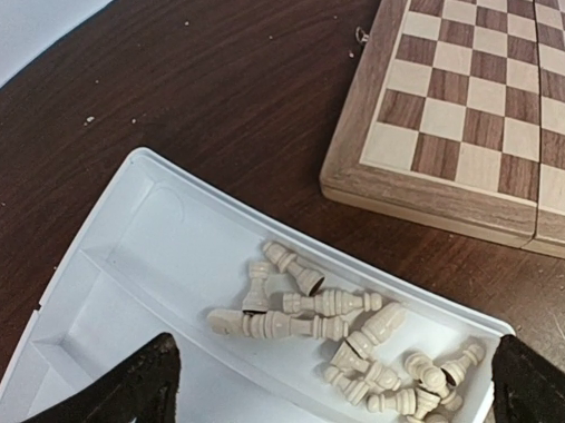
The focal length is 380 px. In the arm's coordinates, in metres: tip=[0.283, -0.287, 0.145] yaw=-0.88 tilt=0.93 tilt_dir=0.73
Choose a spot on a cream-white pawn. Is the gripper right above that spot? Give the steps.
Cream-white pawn: at (309, 278)
Spot straight below the gripper: (347, 358)
Offset right in the image ~ -0.023 m
Offset up in the image ~ 0.048 m
Image right, in the arm's axes = (cos(yaw), sin(yaw)) = (cos(-0.88), sin(-0.88)) = (0.637, -0.771)
Image up, in the arm's axes = (-sin(yaw), cos(yaw)) = (0.771, 0.637)
Move = offset right * image right + offset up * image up = -0.023 * (0.637, -0.771) + 0.048 * (0.771, 0.637) = (0.022, 0.048) m
New position = tip + move = (0.283, -0.287) + (0.022, 0.048) = (0.305, -0.239) m
Length of the move = sqrt(0.022**2 + 0.048**2) = 0.053 m
Lined up (within 0.02 m)? 0.053 >= 0.02, so no
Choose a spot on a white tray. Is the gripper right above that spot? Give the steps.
White tray: at (158, 256)
Spot straight below the gripper: (347, 358)
Offset right in the image ~ -0.132 m
Offset up in the image ~ 0.061 m
Image right, in the arm's axes = (cos(yaw), sin(yaw)) = (cos(-0.88), sin(-0.88)) = (0.637, -0.771)
Image up, in the arm's axes = (-sin(yaw), cos(yaw)) = (0.771, 0.637)
Move = offset right * image right + offset up * image up = -0.132 * (0.637, -0.771) + 0.061 * (0.771, 0.637) = (-0.037, 0.141) m
New position = tip + move = (0.283, -0.287) + (-0.037, 0.141) = (0.246, -0.146) m
Length of the move = sqrt((-0.037)**2 + 0.141**2) = 0.146 m
Lined up (within 0.02 m)? 0.146 >= 0.02, so no
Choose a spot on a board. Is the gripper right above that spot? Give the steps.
Board: at (487, 89)
Spot straight below the gripper: (347, 358)
Offset right in the image ~ 0.107 m
Offset up in the image ~ 0.180 m
Image right, in the arm's axes = (cos(yaw), sin(yaw)) = (cos(-0.88), sin(-0.88)) = (0.637, -0.771)
Image up, in the arm's axes = (-sin(yaw), cos(yaw)) = (0.771, 0.637)
Move = offset right * image right + offset up * image up = 0.107 * (0.637, -0.771) + 0.180 * (0.771, 0.637) = (0.207, 0.032) m
New position = tip + move = (0.283, -0.287) + (0.207, 0.032) = (0.490, -0.255) m
Length of the move = sqrt(0.207**2 + 0.032**2) = 0.209 m
Lined up (within 0.02 m)? 0.209 >= 0.02, so no
